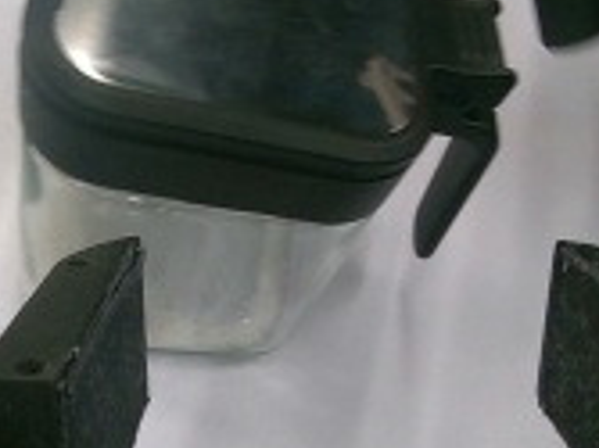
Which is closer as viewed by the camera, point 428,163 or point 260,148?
point 260,148

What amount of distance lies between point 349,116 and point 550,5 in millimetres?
69

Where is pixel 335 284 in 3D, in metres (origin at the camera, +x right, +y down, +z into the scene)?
(0.010, 0.018, 0.222)

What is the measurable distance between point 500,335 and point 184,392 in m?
0.10

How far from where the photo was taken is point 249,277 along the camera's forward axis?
0.17m

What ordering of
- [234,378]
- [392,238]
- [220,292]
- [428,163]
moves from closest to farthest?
[220,292], [234,378], [392,238], [428,163]

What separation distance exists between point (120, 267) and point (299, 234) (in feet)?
0.20

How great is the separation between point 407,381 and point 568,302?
0.12 m

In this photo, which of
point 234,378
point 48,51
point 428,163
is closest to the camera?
point 48,51

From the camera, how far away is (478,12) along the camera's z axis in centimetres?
17.0

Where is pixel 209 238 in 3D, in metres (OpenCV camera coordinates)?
(-0.018, 0.003, 0.153)

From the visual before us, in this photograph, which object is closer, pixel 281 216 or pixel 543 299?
pixel 281 216

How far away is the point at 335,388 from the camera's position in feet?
0.67

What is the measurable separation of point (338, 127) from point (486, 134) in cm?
5.2

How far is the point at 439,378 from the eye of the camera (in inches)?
8.50

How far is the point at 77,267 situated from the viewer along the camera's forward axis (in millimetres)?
97

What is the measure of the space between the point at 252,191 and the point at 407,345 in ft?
0.32

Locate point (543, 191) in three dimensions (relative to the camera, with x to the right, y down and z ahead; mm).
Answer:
(83, -10, 270)

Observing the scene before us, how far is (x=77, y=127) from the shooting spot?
0.418 feet

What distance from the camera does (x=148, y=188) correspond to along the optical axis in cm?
13.8

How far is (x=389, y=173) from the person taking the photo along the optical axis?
138mm

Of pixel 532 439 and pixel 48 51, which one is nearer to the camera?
pixel 48 51

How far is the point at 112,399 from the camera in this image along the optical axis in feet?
0.28
